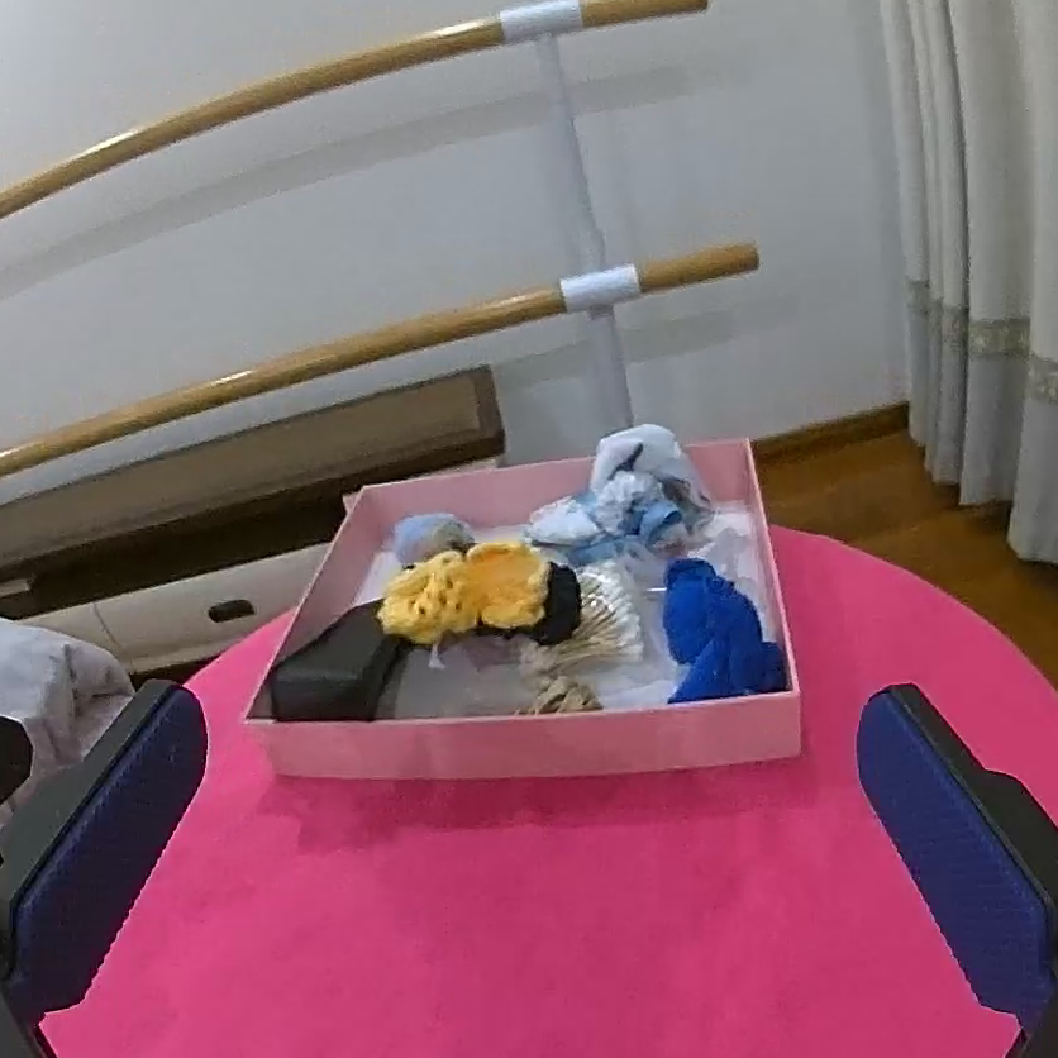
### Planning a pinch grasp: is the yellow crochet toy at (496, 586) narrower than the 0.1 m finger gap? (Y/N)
Y

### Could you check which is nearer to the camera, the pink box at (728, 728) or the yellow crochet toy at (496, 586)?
pink box

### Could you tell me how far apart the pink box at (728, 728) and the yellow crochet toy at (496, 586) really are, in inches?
5.6

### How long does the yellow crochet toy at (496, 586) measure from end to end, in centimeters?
9.0

